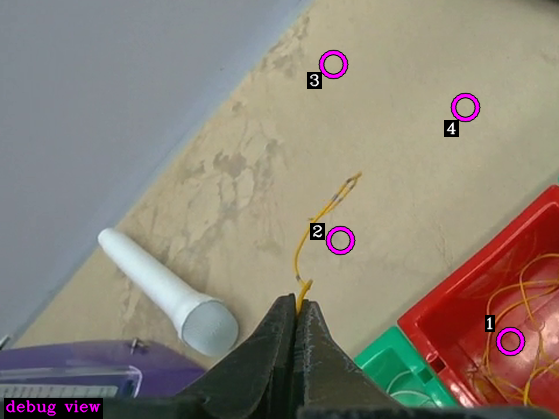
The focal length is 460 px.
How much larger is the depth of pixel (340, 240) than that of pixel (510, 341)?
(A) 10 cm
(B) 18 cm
A
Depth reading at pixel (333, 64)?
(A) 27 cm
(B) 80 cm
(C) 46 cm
C
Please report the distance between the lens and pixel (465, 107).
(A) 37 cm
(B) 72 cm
A
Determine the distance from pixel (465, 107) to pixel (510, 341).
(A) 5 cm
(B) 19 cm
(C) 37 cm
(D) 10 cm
B
